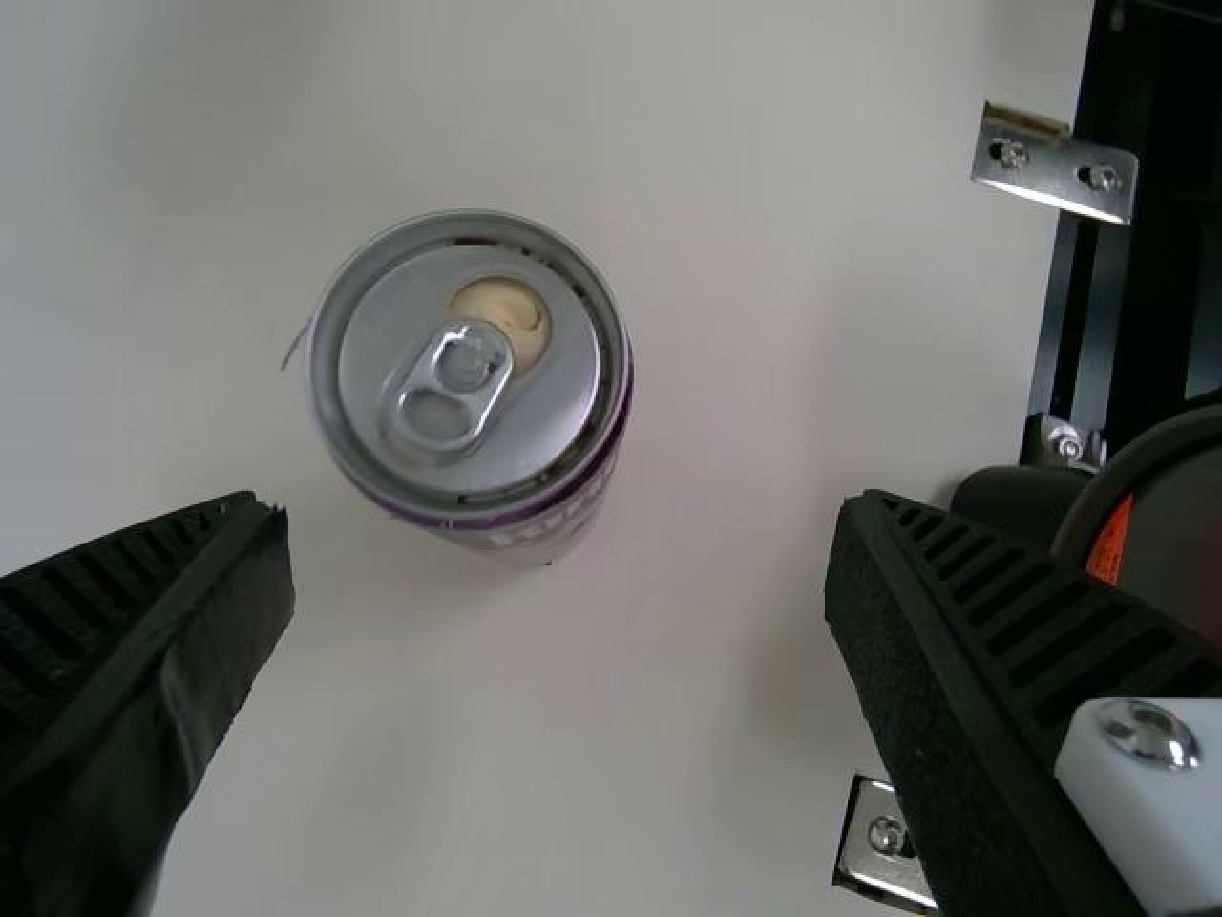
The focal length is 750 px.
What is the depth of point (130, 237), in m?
0.28
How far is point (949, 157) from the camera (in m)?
0.31
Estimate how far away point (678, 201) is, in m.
0.30
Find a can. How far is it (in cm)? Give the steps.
Pixel: (468, 352)
Opposite edges: (314, 318), (623, 428)
Size in pixels = sqrt((623 - 314)^2 + (428 - 318)^2) = 328 px
Actual size ≈ 5.7 cm
Depth = focal length * actual size / size in pixels = 750 * 5.7 / 328 = 13.0 cm
